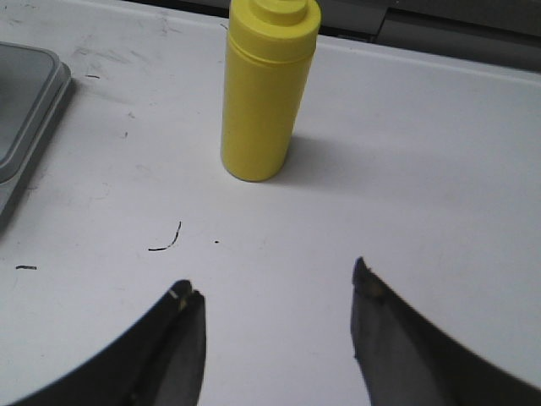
- For horizontal alignment with the stationary gripper, must the scale near (35, 78) be moved to the left?
[a] No
[b] Yes
- a
- Against the bottle, is the scale near (35, 78) positioned right or left in this shot?
[a] right
[b] left
- b
- Does pushing the gripper 0.1 m ahead make its fingertips undershoot the bottle?
[a] Yes
[b] No
- a
